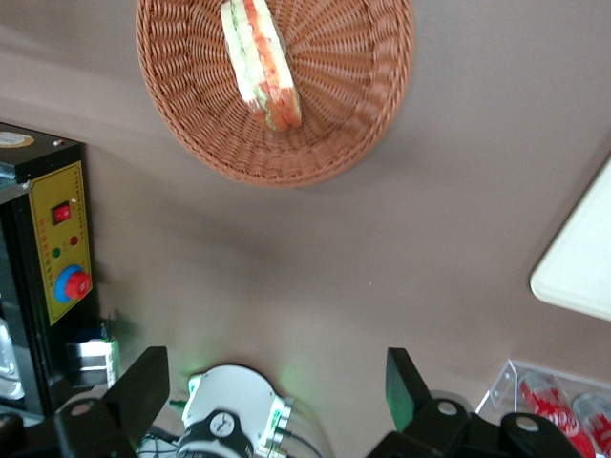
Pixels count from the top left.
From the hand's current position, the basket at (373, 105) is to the right.
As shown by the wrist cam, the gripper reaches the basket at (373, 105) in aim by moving up.
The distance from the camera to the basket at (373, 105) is 0.419 m.
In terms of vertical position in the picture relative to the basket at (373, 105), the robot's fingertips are further down.
